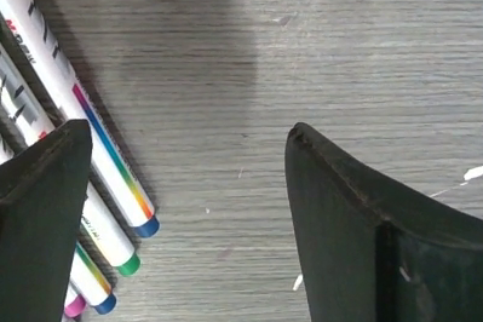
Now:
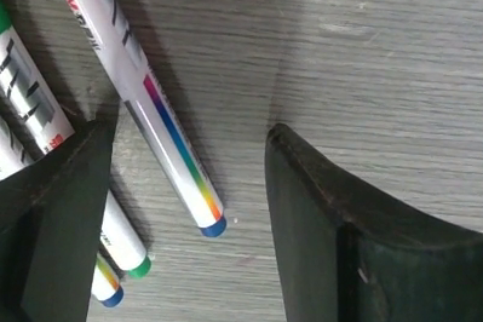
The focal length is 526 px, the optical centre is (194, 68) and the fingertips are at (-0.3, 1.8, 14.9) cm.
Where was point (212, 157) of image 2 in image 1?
[176, 148]
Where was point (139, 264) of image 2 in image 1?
[126, 261]
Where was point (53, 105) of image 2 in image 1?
[37, 106]
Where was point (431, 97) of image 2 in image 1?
[348, 69]
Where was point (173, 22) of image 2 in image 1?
[126, 26]
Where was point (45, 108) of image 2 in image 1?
[30, 109]
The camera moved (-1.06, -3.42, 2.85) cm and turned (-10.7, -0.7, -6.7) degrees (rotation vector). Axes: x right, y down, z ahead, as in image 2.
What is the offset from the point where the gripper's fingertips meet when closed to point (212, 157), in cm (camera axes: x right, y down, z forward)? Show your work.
In image 1: (176, 148)
Lens distortion: small
With the camera's turn undone = (176, 148) rotated by (10.7, 0.7, 6.7) degrees = (179, 47)
Parallax in y = 47 - 157 = -110 px
Pixels from centre = 47 - 68 = -21 px
Depth = (focal length * move down - pixels from centre * move ahead) / parallax = (526 * (-3.42) - (-21) * 2.85) / (-110) = (-1798.92 - (-59.85)) / (-110) = -1739.07 / (-110) = 15.8 cm
Right of the camera = (x - centre x) * depth / focal length = (212 - 194) * 15.8 / 526 = 0.5 cm
Down from the camera = (y - centre y) * depth / focal length = (157 - 68) * 15.8 / 526 = 2.7 cm
Offset = (right, down, depth) - fingertips = (0.5, 2.7, 15.8) - (-0.3, 1.8, 14.9) = (0.8, 0.9, 0.9) cm
If I closed now, would that point be between the fingertips? maybe
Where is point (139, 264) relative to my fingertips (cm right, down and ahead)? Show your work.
In image 1: (126, 261)
Lens distortion: small
With the camera's turn undone = (126, 261) rotated by (10.7, 0.7, 6.7) degrees = (120, 147)
Parallax in y = 147 - 264 = -117 px
Pixels from centre = 147 - 68 = 79 px
Depth = (focal length * move down - pixels from centre * move ahead) / parallax = (526 * (-3.42) - 79 * 2.85) / (-117) = (-1798.92 - 225.15) / (-117) = -2024.07 / (-117) = 17.3 cm
Right of the camera = (x - centre x) * depth / focal length = (139 - 194) * 17.3 / 526 = -1.8 cm
Down from the camera = (y - centre y) * depth / focal length = (264 - 68) * 17.3 / 526 = 6.4 cm
Offset = (right, down, depth) - fingertips = (-1.8, 6.4, 17.3) - (-0.3, 1.8, 14.9) = (-1.5, 4.6, 2.4) cm
If I closed now, would that point be between the fingertips? no
